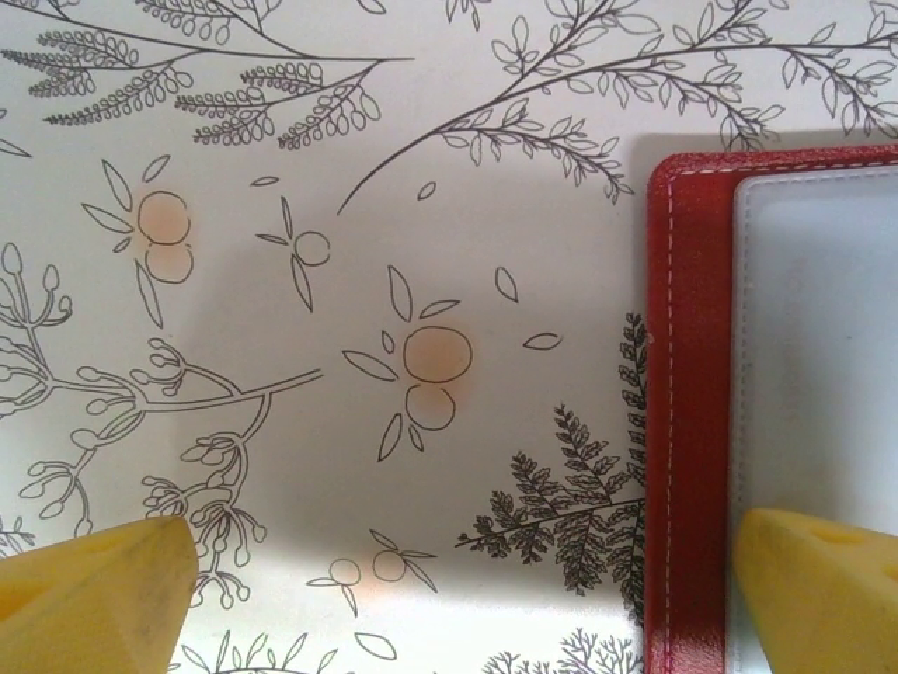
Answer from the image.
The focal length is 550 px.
> how much up/down does the arm need to go, in the end effector's frame, to face the red card holder at (693, 186) straight on
up: 5.5 centimetres
> How far apart sideways are the gripper tips and the red card holder at (693, 186), and in what direction?
right: 3.8 centimetres
> How far must you still advance to be level with the red card holder at (693, 186)?
2.3 centimetres
